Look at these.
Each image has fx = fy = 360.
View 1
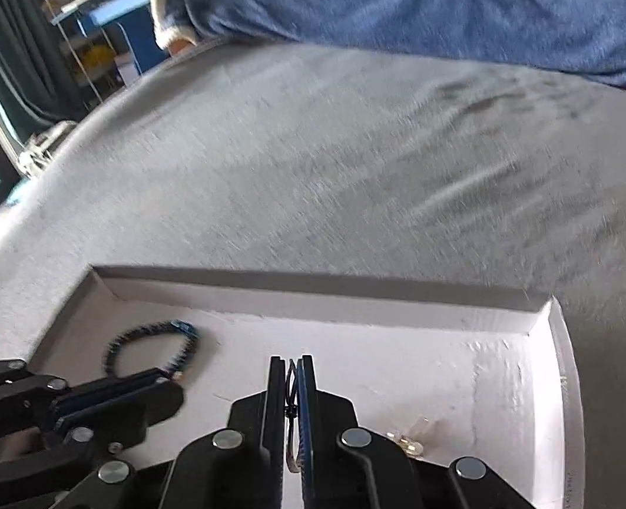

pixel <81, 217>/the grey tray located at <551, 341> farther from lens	pixel <81, 217>
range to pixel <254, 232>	279 mm
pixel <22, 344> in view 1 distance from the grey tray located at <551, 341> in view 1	377 mm
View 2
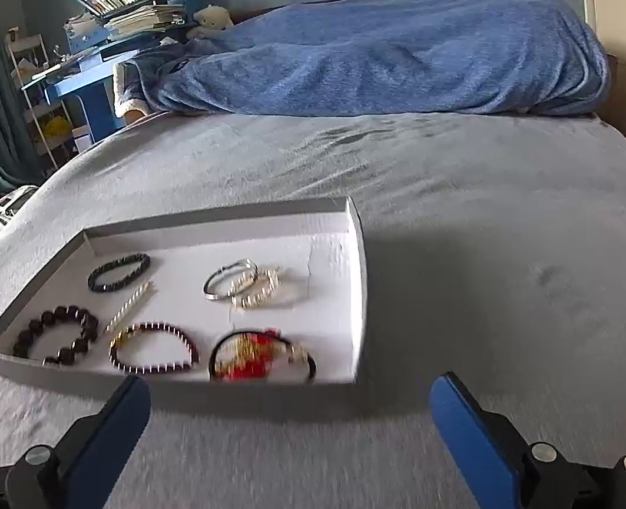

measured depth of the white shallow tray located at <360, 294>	207 mm
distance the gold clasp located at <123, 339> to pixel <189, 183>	321 mm
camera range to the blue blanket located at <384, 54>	802 mm
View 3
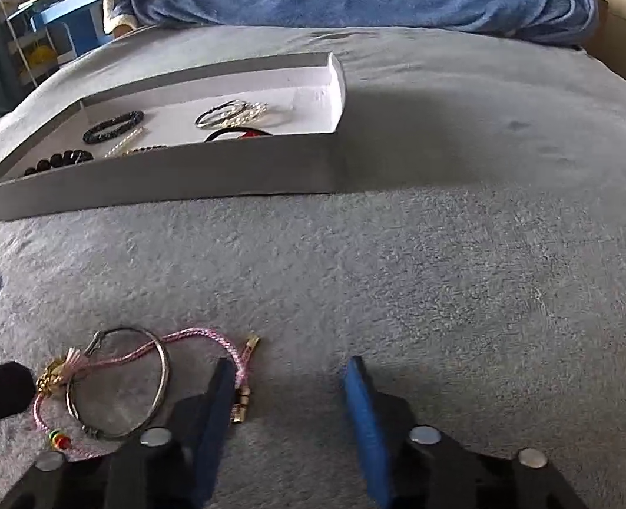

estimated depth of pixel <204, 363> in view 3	127 mm
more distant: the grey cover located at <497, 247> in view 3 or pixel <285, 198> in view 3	pixel <285, 198> in view 3
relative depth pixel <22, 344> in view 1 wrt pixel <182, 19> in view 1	-478 mm
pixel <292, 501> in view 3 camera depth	89 mm
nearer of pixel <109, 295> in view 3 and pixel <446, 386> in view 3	pixel <446, 386> in view 3
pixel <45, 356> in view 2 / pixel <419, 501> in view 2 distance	287 mm
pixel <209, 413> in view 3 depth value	85 mm
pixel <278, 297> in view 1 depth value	197 mm
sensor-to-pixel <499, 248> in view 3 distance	163 mm
